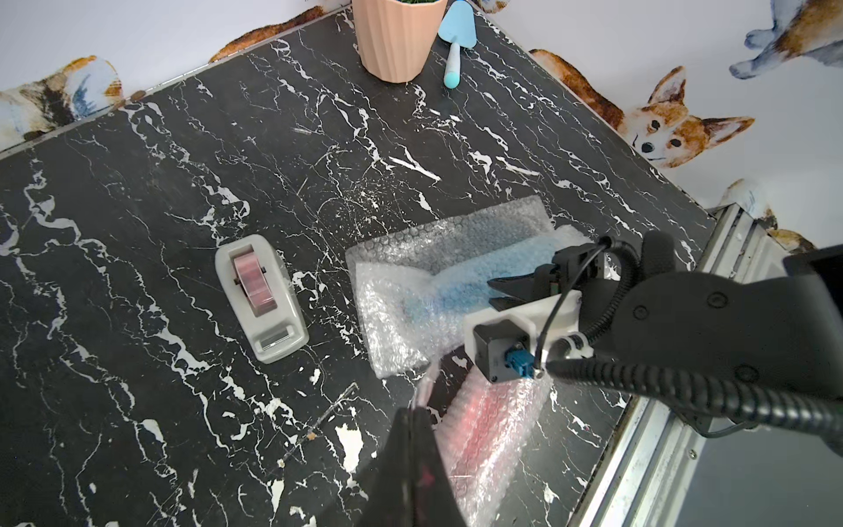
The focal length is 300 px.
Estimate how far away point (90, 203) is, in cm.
33.0
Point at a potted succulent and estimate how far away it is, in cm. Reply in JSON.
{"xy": [396, 26], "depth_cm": 38.1}
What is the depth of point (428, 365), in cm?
34.2
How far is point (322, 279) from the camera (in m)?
0.352
